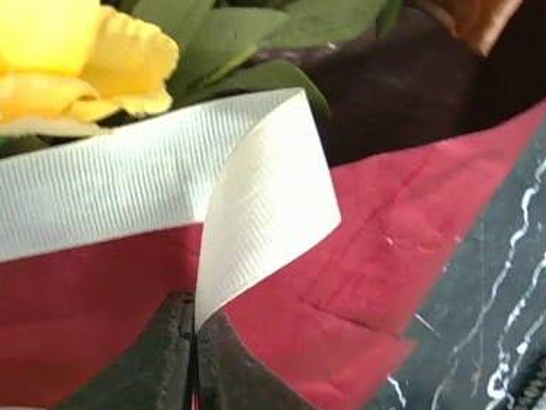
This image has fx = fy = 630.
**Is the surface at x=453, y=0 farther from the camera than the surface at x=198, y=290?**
yes

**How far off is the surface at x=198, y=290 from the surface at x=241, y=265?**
roughly 0.5 inches

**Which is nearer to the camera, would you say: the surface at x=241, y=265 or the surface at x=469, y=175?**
the surface at x=241, y=265

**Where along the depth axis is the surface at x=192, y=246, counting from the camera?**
roughly 5.5 inches

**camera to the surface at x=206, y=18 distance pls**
roughly 5.5 inches

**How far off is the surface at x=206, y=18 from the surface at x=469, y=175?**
roughly 2.9 inches

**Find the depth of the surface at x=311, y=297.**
roughly 6.4 inches

